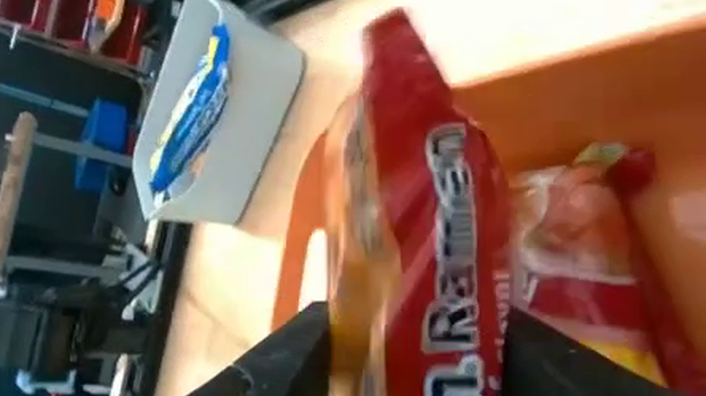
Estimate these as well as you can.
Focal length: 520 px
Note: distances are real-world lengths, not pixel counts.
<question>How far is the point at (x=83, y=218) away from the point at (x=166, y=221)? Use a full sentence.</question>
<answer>The actual distance between the point at (x=83, y=218) and the point at (x=166, y=221) is close to 334.0 cm.</answer>
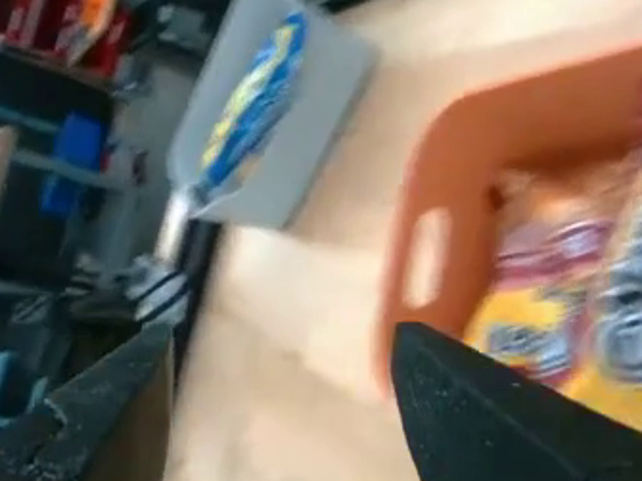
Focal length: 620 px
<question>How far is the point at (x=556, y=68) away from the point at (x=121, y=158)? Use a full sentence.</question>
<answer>The actual distance between the point at (x=556, y=68) and the point at (x=121, y=158) is close to 392.8 cm.</answer>
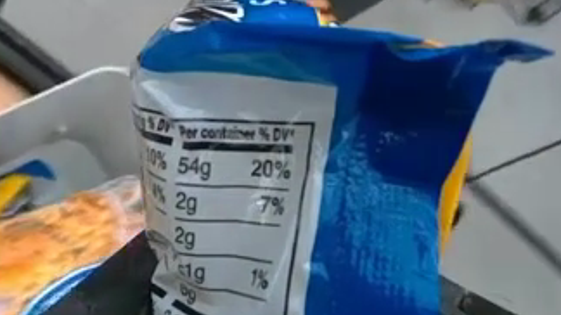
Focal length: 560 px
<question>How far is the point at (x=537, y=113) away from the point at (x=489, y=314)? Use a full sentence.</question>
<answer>The actual distance between the point at (x=537, y=113) and the point at (x=489, y=314) is close to 267.9 cm.</answer>
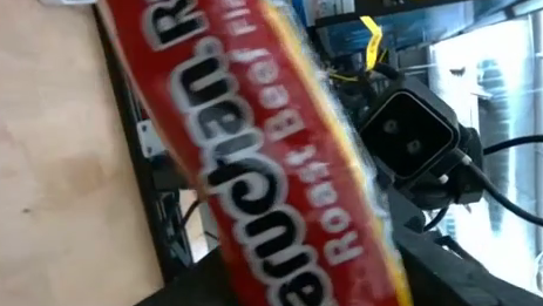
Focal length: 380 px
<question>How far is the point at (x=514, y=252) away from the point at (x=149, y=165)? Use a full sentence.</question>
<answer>The actual distance between the point at (x=514, y=252) and the point at (x=149, y=165) is close to 424.9 cm.</answer>
